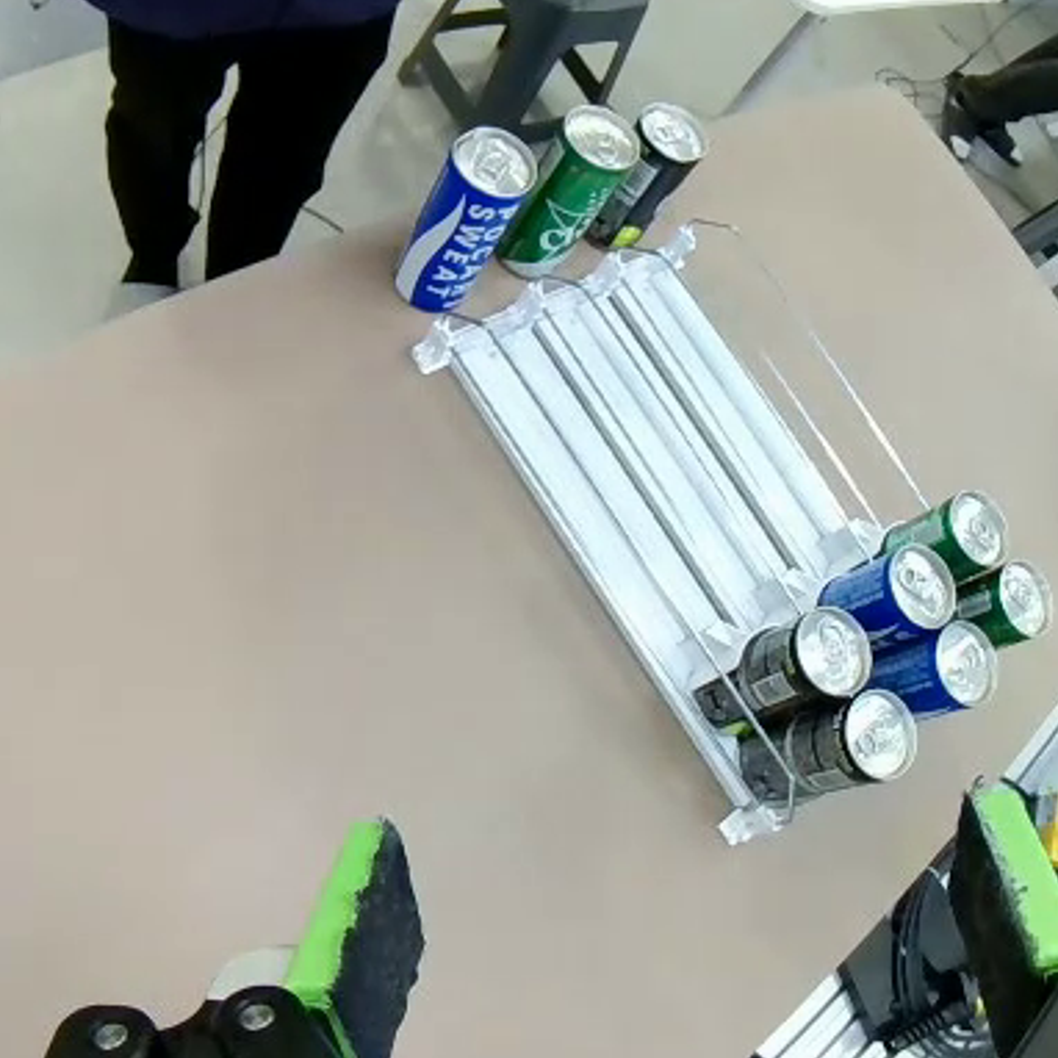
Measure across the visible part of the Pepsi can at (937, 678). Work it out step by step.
Actual span ≈ 4.6 cm
Edges: (920, 638), (950, 710)
Span in the image = √((950 - 920)² + (710 - 638)²) = 78 px
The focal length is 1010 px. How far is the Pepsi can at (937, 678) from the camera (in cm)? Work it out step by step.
Distance from the camera = focal length × actual span / span in the image = 1010 × 4.6 / 78 = 59.6 cm
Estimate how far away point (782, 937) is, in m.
0.613
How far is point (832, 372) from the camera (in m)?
0.796
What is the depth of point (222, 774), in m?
0.501
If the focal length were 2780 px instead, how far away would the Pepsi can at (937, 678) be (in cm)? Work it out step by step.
Distance from the camera = focal length × actual span / span in the image = 2780 × 4.6 / 78 = 163.9 cm
